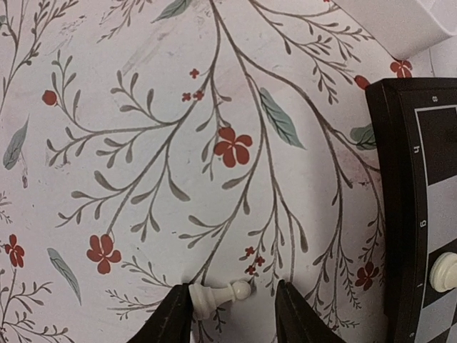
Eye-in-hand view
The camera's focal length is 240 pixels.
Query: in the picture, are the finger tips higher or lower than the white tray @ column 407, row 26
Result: Lower.
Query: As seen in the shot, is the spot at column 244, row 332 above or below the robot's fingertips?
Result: Below.
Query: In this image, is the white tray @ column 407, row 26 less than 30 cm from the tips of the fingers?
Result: Yes.
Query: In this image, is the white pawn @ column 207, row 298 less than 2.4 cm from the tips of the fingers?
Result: Yes.
